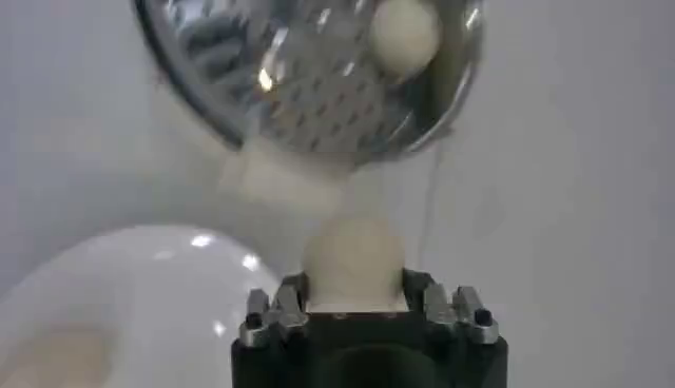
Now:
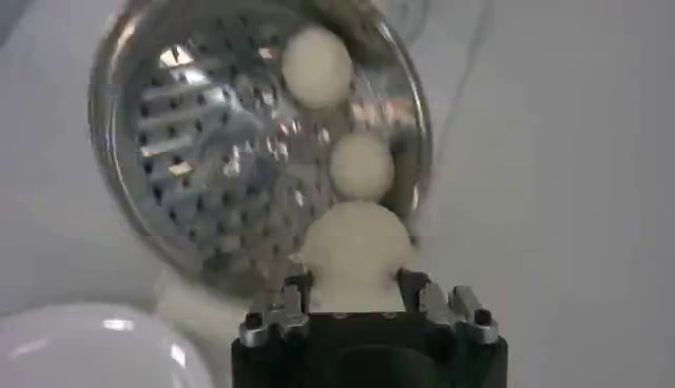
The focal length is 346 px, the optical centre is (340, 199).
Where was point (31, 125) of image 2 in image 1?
[51, 42]
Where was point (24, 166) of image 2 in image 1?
[56, 89]
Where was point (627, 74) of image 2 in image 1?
out of view
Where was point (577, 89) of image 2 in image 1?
out of view
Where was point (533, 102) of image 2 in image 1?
out of view
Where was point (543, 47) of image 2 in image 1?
out of view
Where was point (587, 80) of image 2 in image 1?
out of view
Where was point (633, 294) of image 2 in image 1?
out of view
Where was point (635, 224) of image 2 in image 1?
out of view
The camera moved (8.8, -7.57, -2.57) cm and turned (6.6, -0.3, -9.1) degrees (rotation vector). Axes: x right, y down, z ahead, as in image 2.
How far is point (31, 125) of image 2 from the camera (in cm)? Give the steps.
Same point in image 1: (51, 42)
Lens distortion: small
Corrected for the turn = (51, 42) rotated by (-6.6, 0.3, 9.1) degrees = (92, 48)
Parallax in y = 48 - 125 = -77 px
Pixels from centre = 48 - 199 = -151 px
Depth = (focal length × move down - pixels from centre × move ahead) / parallax = (346 × (-7.57) - (-151) × (-2.57)) / (-77) = (-2619.22 - 388.07) / (-77) = -3007.29 / (-77) = 39.1 cm
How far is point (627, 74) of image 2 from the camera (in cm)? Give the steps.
Same point in image 1: out of view, so can't triangulate
Depth by eye ≈ 41.7 cm
